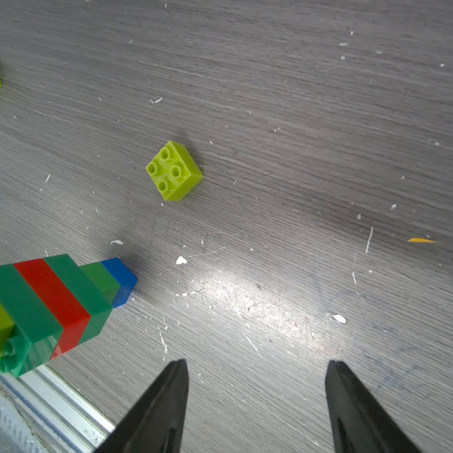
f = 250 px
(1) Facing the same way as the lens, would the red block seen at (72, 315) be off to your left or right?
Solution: left
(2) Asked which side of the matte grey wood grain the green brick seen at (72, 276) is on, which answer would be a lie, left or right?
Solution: right
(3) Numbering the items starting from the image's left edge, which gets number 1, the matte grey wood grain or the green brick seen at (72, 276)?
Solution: the green brick
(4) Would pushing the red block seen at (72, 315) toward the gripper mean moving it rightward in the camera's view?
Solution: yes
